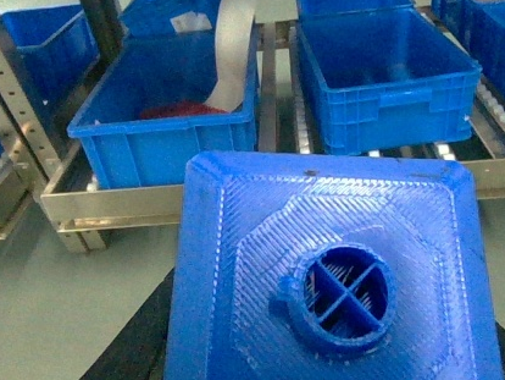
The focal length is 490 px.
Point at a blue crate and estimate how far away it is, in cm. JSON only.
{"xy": [332, 315], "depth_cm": 6.5}
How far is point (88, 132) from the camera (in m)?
0.946
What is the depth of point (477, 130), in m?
1.067
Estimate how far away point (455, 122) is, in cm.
104.0
